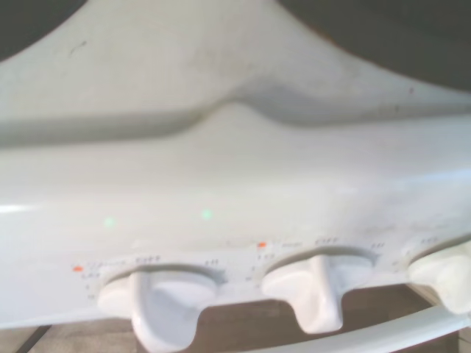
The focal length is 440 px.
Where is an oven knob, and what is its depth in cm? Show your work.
Location: (163, 301)
Edges: (104, 311), (200, 311)
Apparent size = 200 − 104 = 96 px
Physical size ≈ 4.2 cm
Depth = focal length × physical size ÷ apparent size = 440 × 4.2 ÷ 96 = 19.2 cm
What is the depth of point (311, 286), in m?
0.183
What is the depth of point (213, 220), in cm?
15.1
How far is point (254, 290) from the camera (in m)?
0.220
